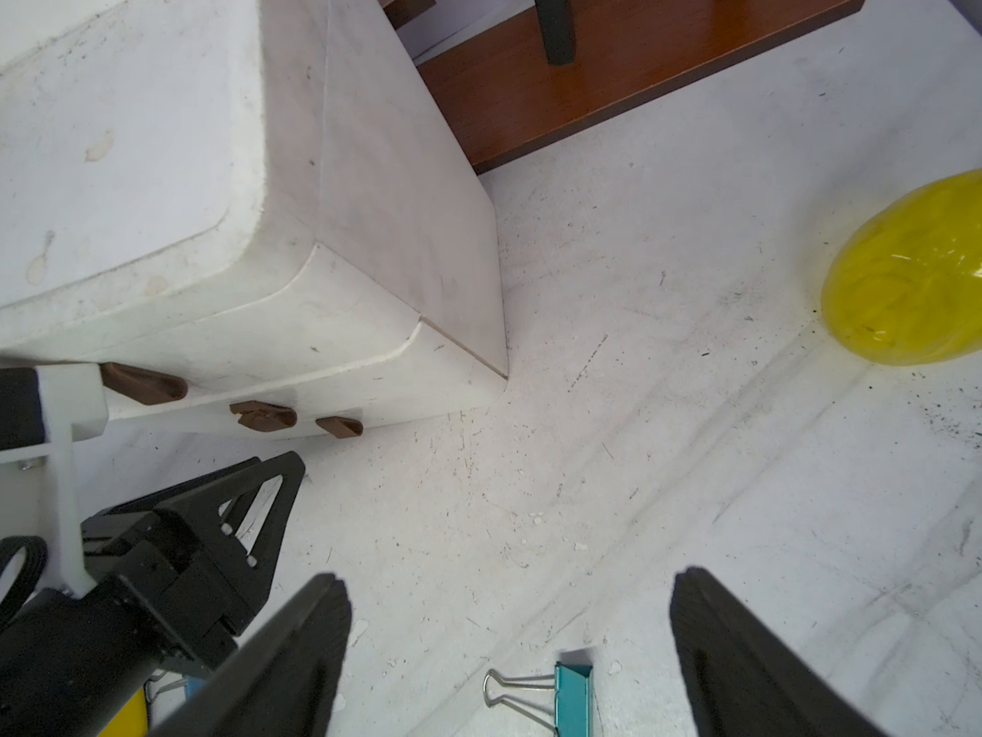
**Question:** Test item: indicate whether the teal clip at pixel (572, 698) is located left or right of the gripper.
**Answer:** right

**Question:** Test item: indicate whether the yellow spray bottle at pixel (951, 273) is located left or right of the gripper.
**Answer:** right

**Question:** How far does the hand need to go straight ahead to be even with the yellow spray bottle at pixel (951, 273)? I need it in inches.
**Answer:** 5.5 inches

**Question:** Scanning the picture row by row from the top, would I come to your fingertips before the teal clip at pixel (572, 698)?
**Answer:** yes

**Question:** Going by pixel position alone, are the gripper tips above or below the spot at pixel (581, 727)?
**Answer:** above

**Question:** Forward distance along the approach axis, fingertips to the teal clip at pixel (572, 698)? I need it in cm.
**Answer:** 9.2 centimetres

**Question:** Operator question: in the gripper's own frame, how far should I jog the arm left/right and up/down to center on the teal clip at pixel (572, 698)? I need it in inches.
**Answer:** right: 1.7 inches / down: 8.9 inches

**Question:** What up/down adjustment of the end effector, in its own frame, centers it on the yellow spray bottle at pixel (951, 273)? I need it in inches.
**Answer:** up: 1.1 inches

